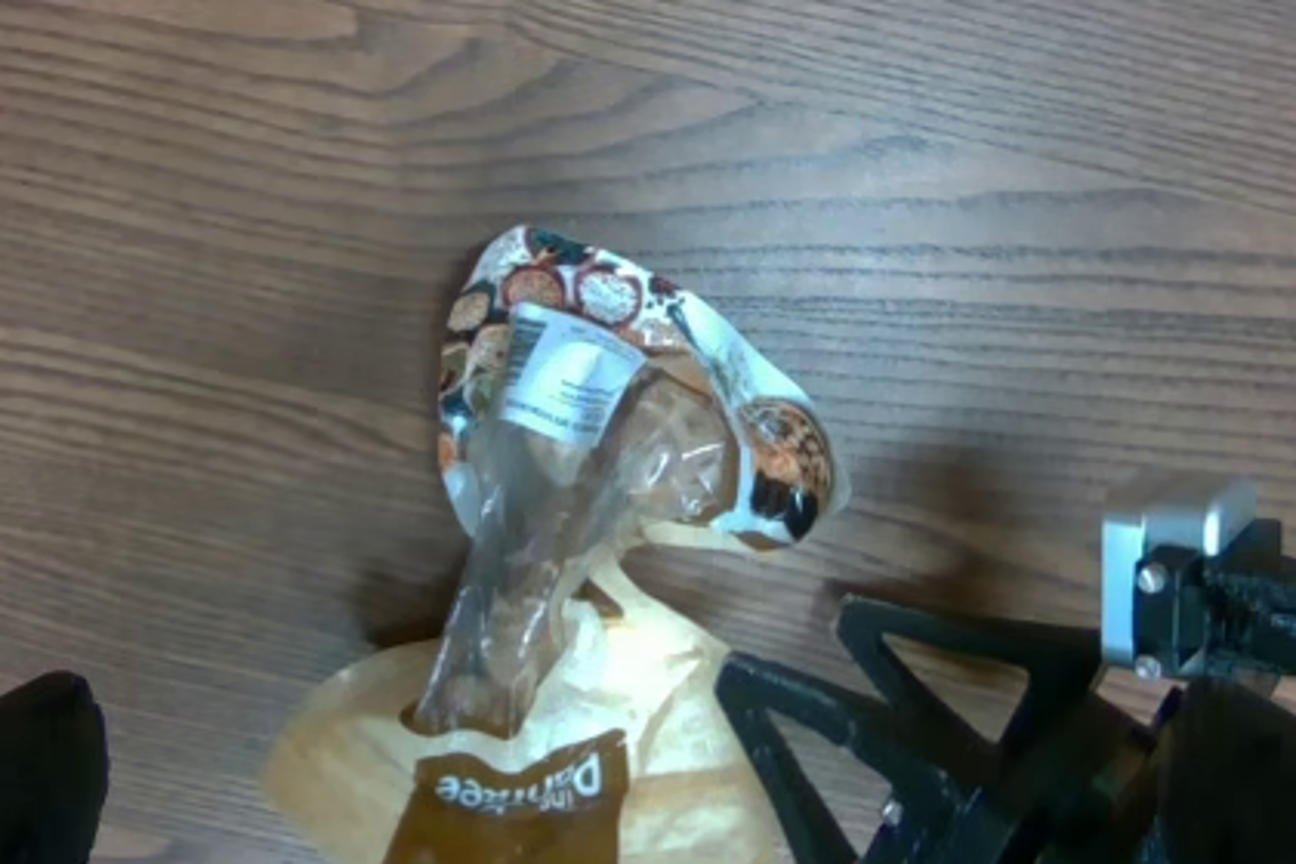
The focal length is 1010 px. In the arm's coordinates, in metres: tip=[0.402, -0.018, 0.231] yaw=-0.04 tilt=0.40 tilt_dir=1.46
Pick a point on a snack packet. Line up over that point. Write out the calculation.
Snack packet: pixel (507, 766)
Going straight down, the gripper lands at: (593, 460)
Offset right in the image ≈ -0.023 m
Offset up in the image ≈ -0.089 m
Image right, in the arm's axes = (cos(yaw), sin(yaw)) = (cos(-0.04), sin(-0.04)) = (0.999, -0.040)
Image up, in the arm's axes = (-sin(yaw), cos(yaw)) = (0.040, 0.999)
Move = offset right × image right + offset up × image up = -0.023 × (0.999, -0.040) + (-0.089) × (0.040, 0.999) = (-0.027, -0.088) m
Goal = tip + move = (0.402, -0.018) + (-0.027, -0.088) = (0.375, -0.106) m
Length of the move = √((-0.027)² + (-0.088)²) = 0.092 m
Lined up already (within 0.02 m)? 0.092 ≥ 0.02, so no
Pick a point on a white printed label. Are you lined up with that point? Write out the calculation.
White printed label: pixel (569, 371)
Going straight down, the gripper lands at: (593, 460)
Offset right in the image ≈ -0.007 m
Offset up in the image ≈ 0.025 m
Image right, in the arm's axes = (cos(yaw), sin(yaw)) = (cos(-0.04), sin(-0.04)) = (0.999, -0.040)
Image up, in the arm's axes = (-sin(yaw), cos(yaw)) = (0.040, 0.999)
Move = offset right × image right + offset up × image up = -0.007 × (0.999, -0.040) + 0.025 × (0.040, 0.999) = (-0.006, 0.025) m
Goal = tip + move = (0.402, -0.018) + (-0.006, 0.025) = (0.396, 0.007) m
Length of the move = √((-0.006)² + 0.025²) = 0.026 m
Lined up (within 0.02 m)? 0.026 ≥ 0.02, so no
